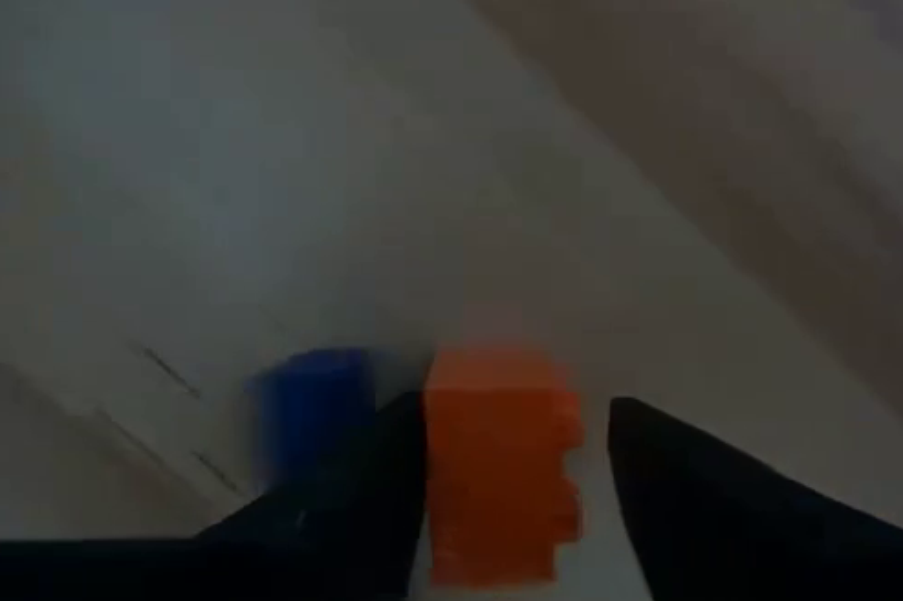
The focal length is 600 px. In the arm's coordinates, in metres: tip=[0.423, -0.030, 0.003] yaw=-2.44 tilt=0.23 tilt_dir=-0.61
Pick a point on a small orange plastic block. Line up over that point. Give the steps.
Small orange plastic block: pixel (502, 462)
Where the gripper would land: (525, 416)
Error right in the image ≈ -0.004 m
Error up in the image ≈ 0.001 m
Image right, in the arm's axes = (cos(yaw), sin(yaw)) = (cos(-2.44), sin(-2.44)) = (-0.764, -0.645)
Image up, in the arm's axes = (-sin(yaw), cos(yaw)) = (0.645, -0.764)
Move = error right × image right + error up × image up = -0.004 × (-0.764, -0.645) + 0.001 × (0.645, -0.764) = (0.004, 0.002) m
New position = tip + move = (0.423, -0.030) + (0.004, 0.002) = (0.427, -0.028) m
Length of the move = √(0.004² + 0.002²) = 0.004 m
Lined up already (within 0.02 m)? 0.004 < 0.02, so yes
